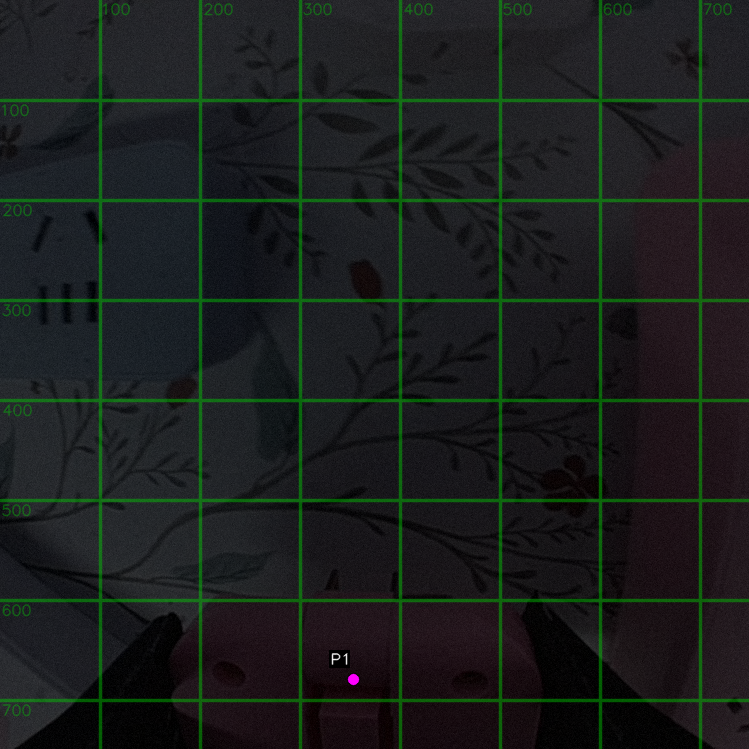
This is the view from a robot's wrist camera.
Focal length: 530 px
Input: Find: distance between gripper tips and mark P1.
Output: 0.018m
